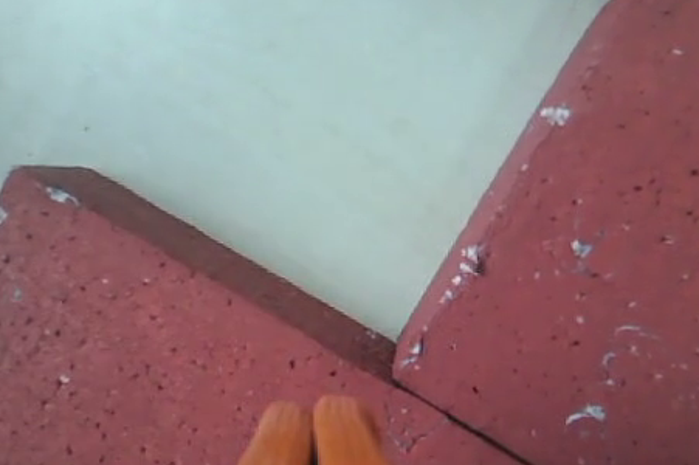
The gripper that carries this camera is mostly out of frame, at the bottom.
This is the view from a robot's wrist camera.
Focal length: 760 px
How much approach distance remains between the fingertips and the brick at pixel (617, 318)? In meters, please. Digits only.
Answer: 0.067
The brick at pixel (617, 318) sideways from the fingers: how far? In meters, please.
Answer: 0.074 right
